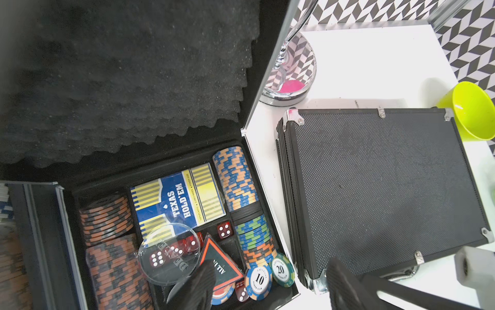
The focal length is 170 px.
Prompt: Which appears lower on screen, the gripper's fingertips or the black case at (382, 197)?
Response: the gripper's fingertips

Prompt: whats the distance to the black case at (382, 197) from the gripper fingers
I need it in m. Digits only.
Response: 0.218

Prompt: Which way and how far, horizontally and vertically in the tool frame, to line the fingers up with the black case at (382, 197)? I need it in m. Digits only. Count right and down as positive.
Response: (0.171, 0.059)

